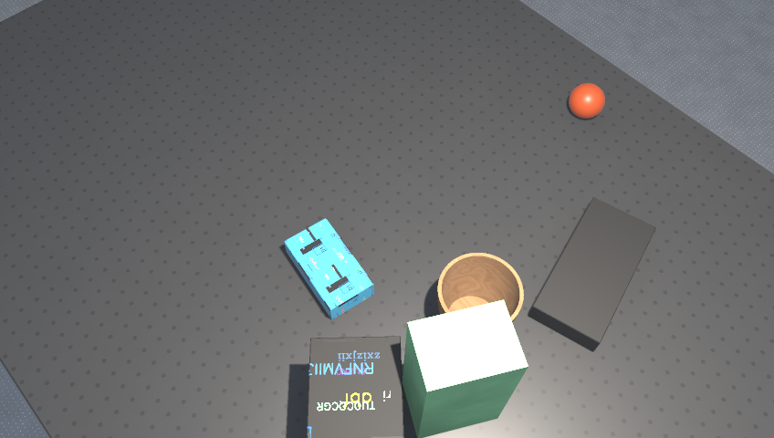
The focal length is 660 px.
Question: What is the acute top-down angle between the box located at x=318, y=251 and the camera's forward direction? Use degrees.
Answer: 34

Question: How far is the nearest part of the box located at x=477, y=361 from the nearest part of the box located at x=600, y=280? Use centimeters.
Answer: 7.4

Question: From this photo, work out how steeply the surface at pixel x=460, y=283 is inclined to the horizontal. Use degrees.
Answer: 79

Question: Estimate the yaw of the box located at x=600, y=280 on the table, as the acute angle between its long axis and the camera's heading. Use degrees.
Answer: 32

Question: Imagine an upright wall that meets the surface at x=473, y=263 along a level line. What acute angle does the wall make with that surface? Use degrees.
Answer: 4

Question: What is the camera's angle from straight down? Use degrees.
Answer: 31

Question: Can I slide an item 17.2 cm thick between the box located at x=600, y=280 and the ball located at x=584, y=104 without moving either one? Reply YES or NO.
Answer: NO

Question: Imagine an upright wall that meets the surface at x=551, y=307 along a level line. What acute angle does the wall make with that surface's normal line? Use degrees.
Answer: 0

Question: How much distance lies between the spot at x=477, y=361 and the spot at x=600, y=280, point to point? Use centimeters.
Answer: 23.9

